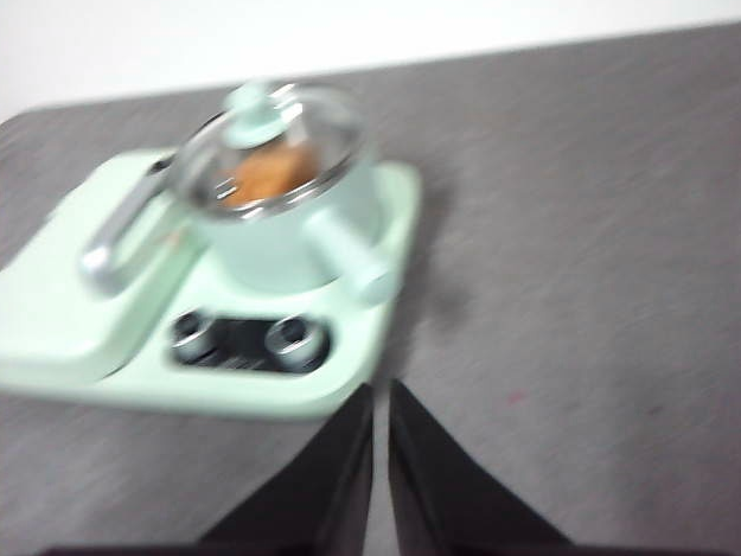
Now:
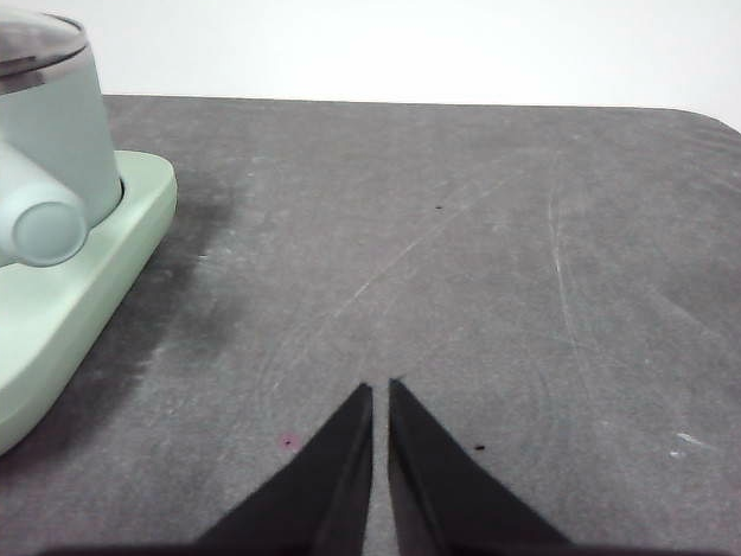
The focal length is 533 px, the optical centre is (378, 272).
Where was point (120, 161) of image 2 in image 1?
[376, 180]
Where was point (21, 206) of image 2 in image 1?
[366, 281]
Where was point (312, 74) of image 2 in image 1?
[508, 24]
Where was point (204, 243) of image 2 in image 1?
[437, 230]
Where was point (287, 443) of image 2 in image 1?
[511, 401]
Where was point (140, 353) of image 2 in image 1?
[409, 328]
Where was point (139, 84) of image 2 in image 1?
[358, 59]
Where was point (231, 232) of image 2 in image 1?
[456, 217]
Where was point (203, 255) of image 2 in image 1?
[438, 241]
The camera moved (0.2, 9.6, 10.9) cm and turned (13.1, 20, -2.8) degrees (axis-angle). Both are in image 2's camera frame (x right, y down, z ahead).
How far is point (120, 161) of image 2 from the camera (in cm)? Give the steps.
Same point in image 1: (376, 180)
Lens distortion: small
Without the rotation = (376, 180) rotated by (-13.1, -20, 2.8) degrees = (184, 297)
Disparity in y = 297 - 161 = 136 px
Pixels from centre = 297 - 272 = 25 px
Depth = (focal length * move down - pixels from centre * move ahead) / disparity = (533 * 9.6 - 25 * 10.9) / 136 = (5116.8 - 272.5) / 136 = 4844.3 / 136 = 35.6 cm
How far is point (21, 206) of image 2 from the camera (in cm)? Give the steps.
Same point in image 1: (366, 281)
Lens distortion: small
Without the rotation = (366, 281) rotated by (-13.1, -20, 2.8) degrees = (162, 407)
Disparity in y = 407 - 206 = 201 px
Pixels from centre = 407 - 272 = 135 px
Depth = (focal length * move down - pixels from centre * move ahead) / disparity = (533 * 9.6 - 135 * 10.9) / 201 = (5116.8 - 1471.5) / 201 = 3645.3 / 201 = 18.1 cm
